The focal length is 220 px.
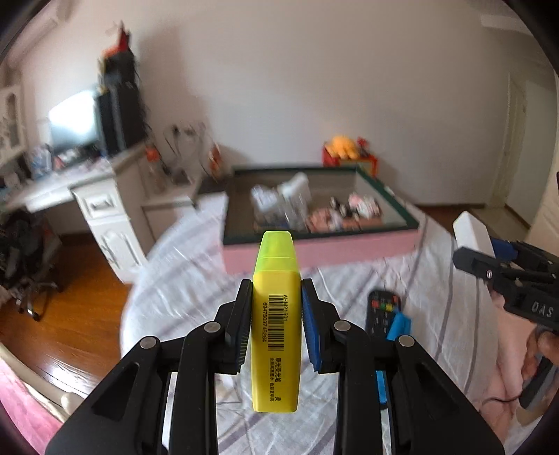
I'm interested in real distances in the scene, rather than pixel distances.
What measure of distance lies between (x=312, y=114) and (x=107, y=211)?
1265 millimetres

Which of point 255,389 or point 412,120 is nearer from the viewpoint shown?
point 255,389

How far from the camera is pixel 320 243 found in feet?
0.827

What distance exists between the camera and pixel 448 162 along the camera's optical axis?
58.28 inches

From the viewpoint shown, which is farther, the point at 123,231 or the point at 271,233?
the point at 123,231

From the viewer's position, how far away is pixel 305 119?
3.948 feet

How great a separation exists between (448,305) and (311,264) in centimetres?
20.2

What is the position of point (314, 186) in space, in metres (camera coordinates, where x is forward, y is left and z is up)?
(0.454, -0.088, 0.094)

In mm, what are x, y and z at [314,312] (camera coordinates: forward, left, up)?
(85, -17, -34)

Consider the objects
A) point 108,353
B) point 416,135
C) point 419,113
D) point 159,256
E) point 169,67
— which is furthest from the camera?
point 416,135

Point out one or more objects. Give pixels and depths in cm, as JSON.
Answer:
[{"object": "yellow highlighter", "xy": [276, 315], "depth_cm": 9.9}, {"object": "bed", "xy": [196, 280], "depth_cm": 25.3}, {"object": "remote", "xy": [379, 315], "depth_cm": 19.9}]

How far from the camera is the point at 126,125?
804 millimetres

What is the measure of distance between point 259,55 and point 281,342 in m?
1.353

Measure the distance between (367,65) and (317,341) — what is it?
157.7cm

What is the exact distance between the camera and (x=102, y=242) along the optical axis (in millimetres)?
878

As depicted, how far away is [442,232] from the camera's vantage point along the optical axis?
1.081ft

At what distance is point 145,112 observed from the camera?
100.6 cm

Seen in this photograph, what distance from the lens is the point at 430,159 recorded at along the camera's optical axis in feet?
4.757
